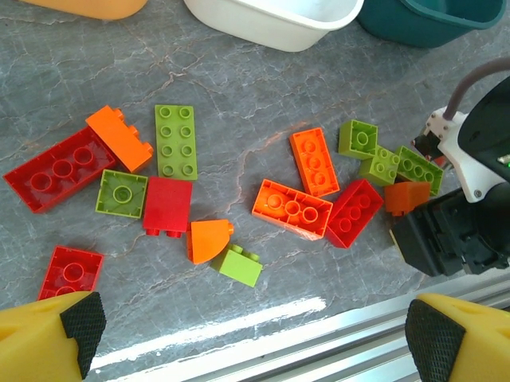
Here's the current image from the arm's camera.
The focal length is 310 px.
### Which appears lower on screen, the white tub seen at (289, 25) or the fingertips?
the fingertips

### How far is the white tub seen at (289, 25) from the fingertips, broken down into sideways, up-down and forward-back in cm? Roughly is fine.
right: 3, up: 8 and forward: 22

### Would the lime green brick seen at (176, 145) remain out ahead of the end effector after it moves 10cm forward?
yes

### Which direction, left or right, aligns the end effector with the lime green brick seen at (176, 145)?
left

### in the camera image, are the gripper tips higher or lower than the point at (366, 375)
higher

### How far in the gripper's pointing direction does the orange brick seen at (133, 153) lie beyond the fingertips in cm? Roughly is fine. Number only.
14

